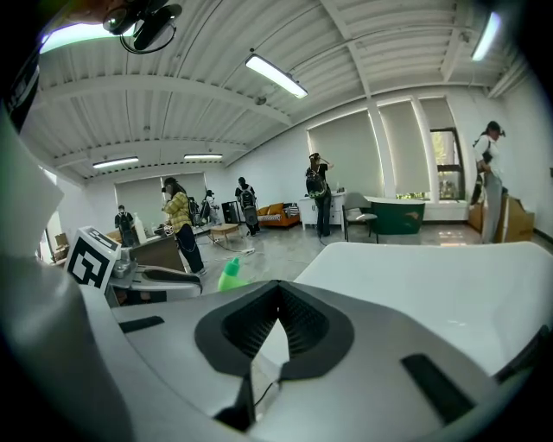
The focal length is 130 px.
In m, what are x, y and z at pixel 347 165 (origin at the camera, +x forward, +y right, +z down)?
(2.574, 1.523, -1.176)

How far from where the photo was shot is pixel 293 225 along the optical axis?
3504 mm

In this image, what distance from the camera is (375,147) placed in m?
2.102

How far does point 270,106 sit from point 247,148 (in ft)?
6.295

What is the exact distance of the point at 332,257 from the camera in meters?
0.663

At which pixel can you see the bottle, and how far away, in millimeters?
(231,274), 251 millimeters

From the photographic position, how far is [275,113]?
2.365 meters

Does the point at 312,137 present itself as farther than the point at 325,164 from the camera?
Yes

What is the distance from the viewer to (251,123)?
2.795 meters

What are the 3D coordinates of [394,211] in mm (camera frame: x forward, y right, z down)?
(1646, 1804, -117)

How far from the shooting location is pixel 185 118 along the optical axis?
1.897 metres

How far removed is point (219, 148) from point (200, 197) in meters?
2.153

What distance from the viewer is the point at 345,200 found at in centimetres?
194.2

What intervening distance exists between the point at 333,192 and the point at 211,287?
263.1cm

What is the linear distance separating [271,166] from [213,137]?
1844 millimetres

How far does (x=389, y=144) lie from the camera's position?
6.238 ft

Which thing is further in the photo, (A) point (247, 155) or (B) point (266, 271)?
(A) point (247, 155)
